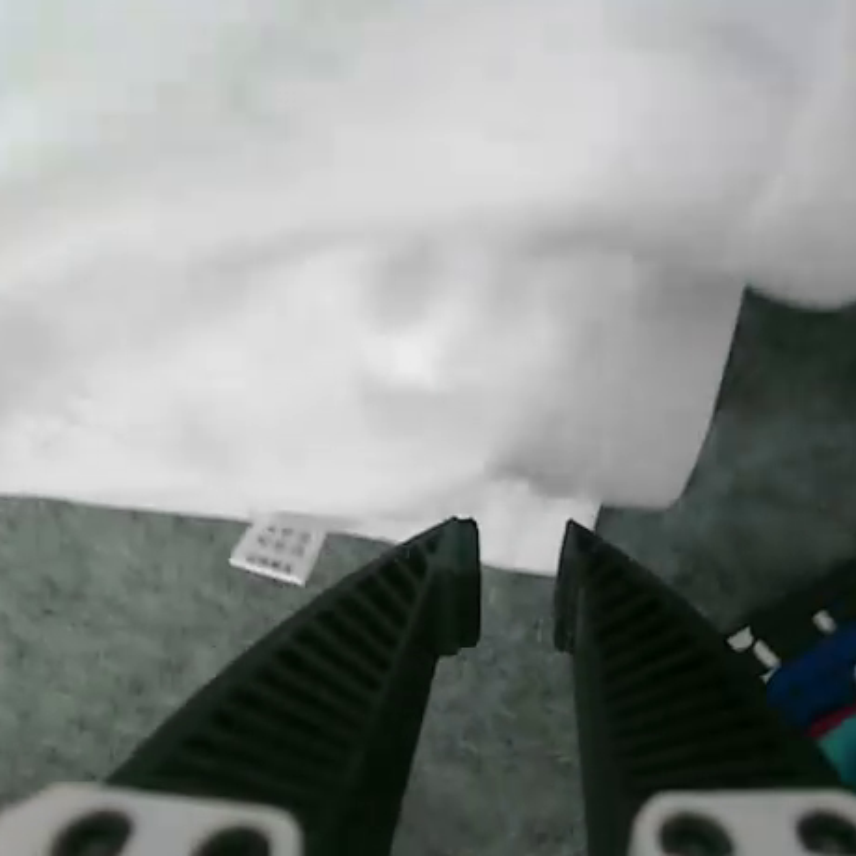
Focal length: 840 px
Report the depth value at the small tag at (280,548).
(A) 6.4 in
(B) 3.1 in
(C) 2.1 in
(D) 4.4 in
A
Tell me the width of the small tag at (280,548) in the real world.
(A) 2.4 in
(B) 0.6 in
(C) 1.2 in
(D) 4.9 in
B
